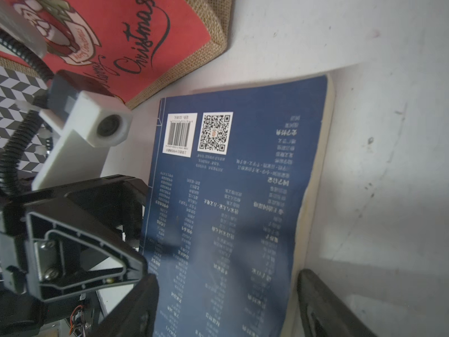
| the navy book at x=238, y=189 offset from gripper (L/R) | Right: 0.016 m |
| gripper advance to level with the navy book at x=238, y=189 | 0.030 m |
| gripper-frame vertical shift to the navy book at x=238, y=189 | Up: 0.032 m |
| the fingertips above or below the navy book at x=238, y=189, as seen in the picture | Below |
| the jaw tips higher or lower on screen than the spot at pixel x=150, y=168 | Lower |
